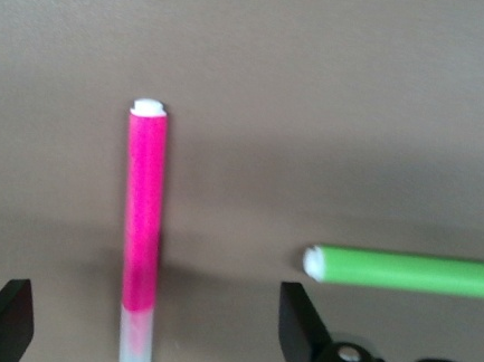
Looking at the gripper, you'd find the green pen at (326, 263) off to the right in this shot.
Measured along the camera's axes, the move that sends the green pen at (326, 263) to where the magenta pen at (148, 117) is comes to 0.08 metres to the left, 0.07 metres up and 0.01 metres back.
